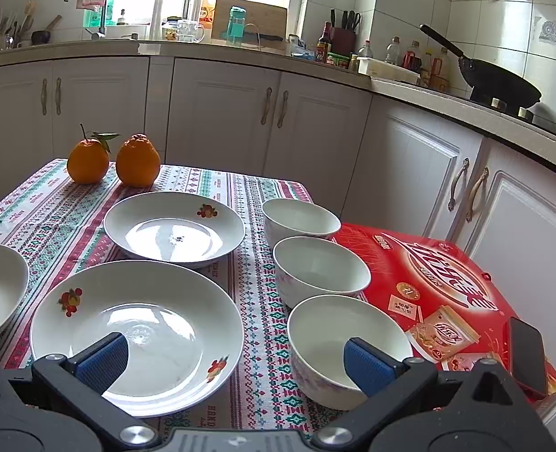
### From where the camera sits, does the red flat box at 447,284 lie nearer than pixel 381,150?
Yes.

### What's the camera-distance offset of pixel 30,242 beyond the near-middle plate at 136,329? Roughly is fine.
3 inches.

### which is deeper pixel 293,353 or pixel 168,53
Pixel 168,53.

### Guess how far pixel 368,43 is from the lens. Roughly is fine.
48 inches.

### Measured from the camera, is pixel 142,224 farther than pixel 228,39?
No.

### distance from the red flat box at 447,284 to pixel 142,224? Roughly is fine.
18 inches.

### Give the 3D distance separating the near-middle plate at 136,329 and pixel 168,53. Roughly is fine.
38 inches.

